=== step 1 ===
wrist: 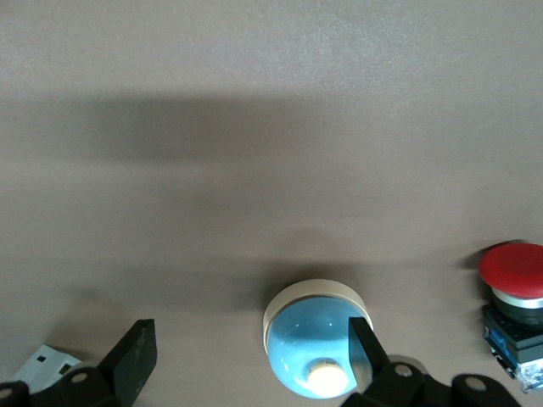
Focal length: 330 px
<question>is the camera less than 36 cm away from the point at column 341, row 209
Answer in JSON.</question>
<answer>{"value": true}</answer>
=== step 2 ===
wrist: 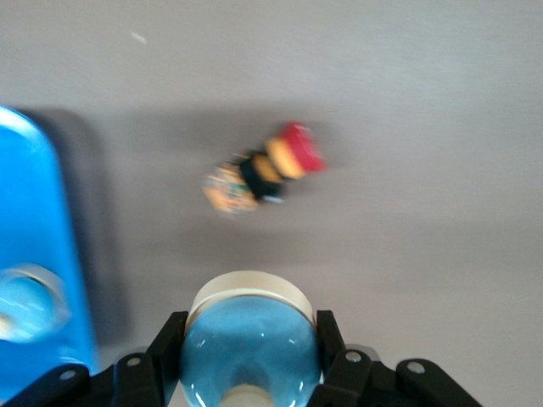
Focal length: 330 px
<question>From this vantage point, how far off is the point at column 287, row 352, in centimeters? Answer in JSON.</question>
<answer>{"value_cm": 11.9}</answer>
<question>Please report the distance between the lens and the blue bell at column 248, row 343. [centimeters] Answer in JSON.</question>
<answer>{"value_cm": 11.7}</answer>
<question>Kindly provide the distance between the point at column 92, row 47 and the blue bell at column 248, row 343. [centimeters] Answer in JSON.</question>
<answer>{"value_cm": 23.1}</answer>
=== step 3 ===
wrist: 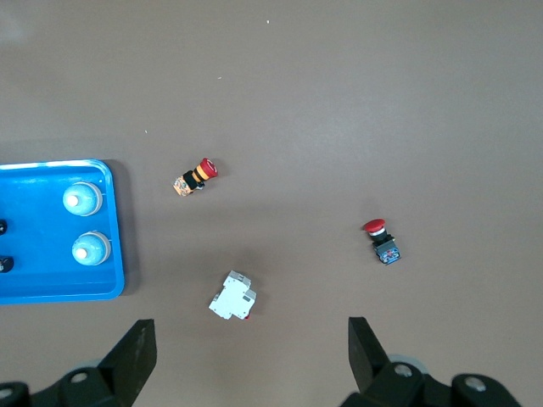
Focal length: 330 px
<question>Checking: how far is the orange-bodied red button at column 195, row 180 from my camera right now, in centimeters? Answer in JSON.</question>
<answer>{"value_cm": 57.9}</answer>
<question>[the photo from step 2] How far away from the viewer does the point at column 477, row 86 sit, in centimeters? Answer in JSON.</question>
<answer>{"value_cm": 21.6}</answer>
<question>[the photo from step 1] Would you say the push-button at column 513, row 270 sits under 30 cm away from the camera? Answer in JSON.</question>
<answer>{"value": true}</answer>
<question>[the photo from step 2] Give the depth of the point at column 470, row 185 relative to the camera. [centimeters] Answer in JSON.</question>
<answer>{"value_cm": 23.5}</answer>
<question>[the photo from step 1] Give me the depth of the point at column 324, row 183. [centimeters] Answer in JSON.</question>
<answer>{"value_cm": 16.4}</answer>
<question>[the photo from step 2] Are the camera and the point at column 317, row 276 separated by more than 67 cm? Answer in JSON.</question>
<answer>{"value": false}</answer>
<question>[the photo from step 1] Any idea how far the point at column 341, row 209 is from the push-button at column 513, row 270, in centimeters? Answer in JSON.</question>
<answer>{"value_cm": 8.7}</answer>
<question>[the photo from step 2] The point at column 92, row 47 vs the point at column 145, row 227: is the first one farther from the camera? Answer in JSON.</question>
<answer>{"value": false}</answer>
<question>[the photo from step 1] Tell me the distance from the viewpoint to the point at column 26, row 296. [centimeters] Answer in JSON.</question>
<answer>{"value_cm": 18.6}</answer>
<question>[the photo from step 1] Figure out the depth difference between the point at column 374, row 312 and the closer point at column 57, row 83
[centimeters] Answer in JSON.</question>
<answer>{"value_cm": 4.3}</answer>
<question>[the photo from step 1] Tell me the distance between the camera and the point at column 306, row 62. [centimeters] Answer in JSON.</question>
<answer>{"value_cm": 14.5}</answer>
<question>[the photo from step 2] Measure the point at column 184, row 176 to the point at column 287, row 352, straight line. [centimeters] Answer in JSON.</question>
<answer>{"value_cm": 17.1}</answer>
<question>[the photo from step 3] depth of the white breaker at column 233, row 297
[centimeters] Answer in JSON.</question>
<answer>{"value_cm": 59.5}</answer>
